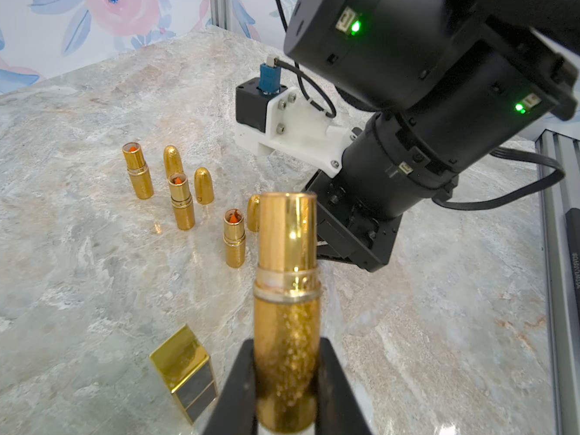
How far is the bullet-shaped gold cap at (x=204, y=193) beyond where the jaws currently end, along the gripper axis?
Approx. 0.215m.
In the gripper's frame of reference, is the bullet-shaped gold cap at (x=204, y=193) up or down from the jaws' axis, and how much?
It's 0.063m down.
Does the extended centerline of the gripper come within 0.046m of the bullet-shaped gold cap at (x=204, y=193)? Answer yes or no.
no
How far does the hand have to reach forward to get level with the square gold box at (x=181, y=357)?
0.035m.
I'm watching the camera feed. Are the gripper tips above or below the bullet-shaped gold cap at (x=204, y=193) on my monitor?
The gripper tips appear below the bullet-shaped gold cap at (x=204, y=193) in the picture.
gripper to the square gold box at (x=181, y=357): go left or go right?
Left for the square gold box at (x=181, y=357).
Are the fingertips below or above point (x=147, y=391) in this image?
The fingertips appear above point (x=147, y=391) in the image.
